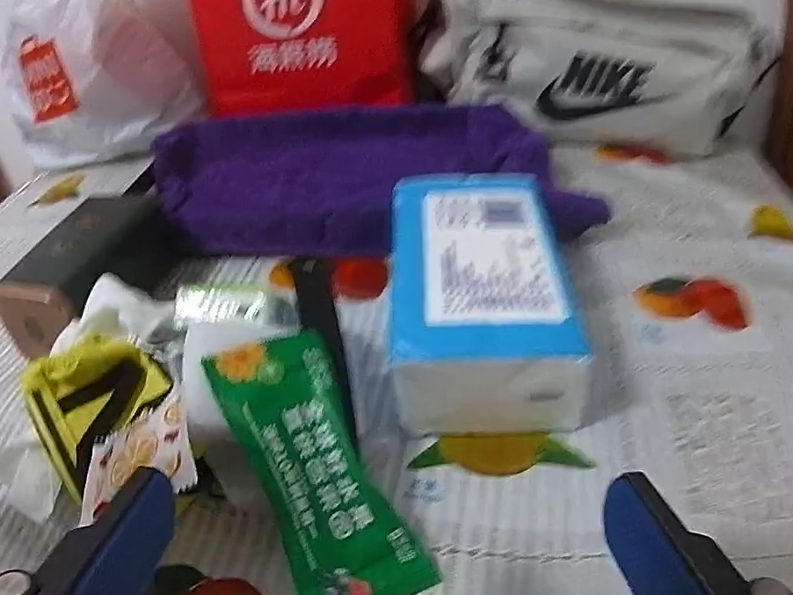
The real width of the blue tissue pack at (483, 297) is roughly 9 cm.
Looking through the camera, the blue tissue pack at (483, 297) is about 25 cm away.
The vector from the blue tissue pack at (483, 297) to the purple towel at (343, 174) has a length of 27 cm.
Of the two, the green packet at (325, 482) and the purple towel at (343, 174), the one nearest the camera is the green packet.
